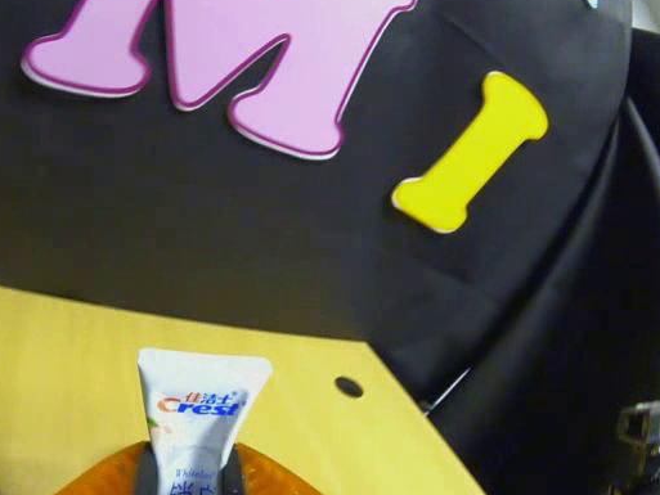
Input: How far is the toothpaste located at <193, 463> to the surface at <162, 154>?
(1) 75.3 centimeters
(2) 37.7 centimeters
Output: (2) 37.7 centimeters
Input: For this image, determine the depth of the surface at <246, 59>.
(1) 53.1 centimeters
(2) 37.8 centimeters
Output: (2) 37.8 centimeters
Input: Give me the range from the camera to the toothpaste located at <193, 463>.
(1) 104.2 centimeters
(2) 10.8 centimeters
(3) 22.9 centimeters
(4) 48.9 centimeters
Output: (2) 10.8 centimeters
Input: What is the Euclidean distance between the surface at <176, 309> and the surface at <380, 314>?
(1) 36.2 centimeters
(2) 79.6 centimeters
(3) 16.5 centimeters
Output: (1) 36.2 centimeters
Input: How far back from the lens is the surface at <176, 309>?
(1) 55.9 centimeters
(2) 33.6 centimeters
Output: (1) 55.9 centimeters
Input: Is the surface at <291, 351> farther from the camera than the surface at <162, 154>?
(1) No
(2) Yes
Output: (2) Yes
